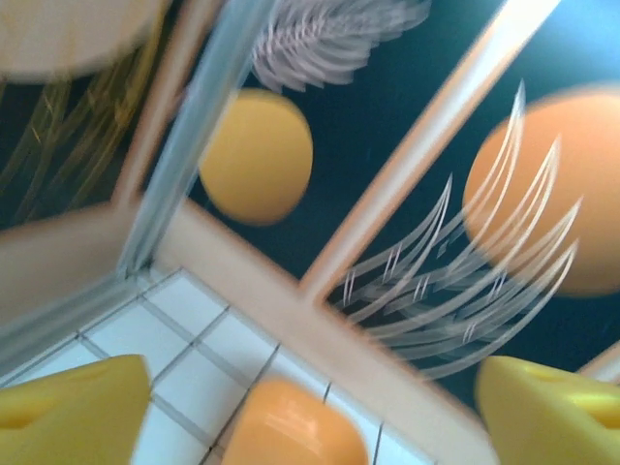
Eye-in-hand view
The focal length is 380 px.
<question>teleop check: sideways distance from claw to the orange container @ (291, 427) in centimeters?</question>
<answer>Something like 2.5 cm to the left.</answer>
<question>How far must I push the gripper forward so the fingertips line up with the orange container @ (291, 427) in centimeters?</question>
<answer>Estimated 25.5 cm.</answer>
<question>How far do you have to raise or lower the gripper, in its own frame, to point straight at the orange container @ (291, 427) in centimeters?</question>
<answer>Shift 36.2 cm down to line up.</answer>
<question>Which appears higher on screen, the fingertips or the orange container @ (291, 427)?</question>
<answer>The fingertips are higher in the photo.</answer>
